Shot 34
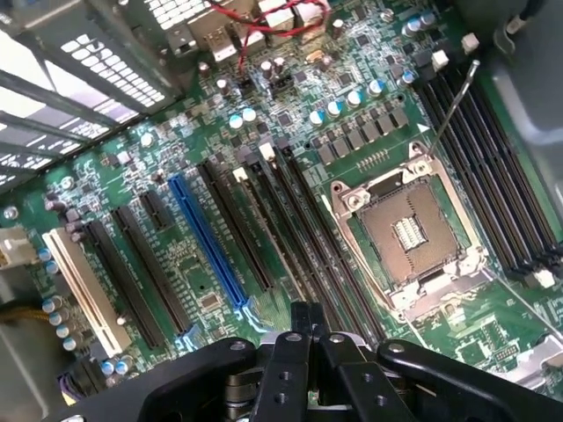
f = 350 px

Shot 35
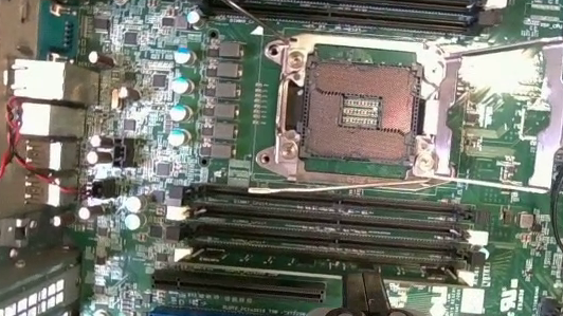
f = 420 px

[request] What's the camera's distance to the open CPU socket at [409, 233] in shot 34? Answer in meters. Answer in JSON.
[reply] {"result_m": 0.222}
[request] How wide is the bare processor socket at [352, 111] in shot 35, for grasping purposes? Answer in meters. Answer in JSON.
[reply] {"result_m": 0.057}
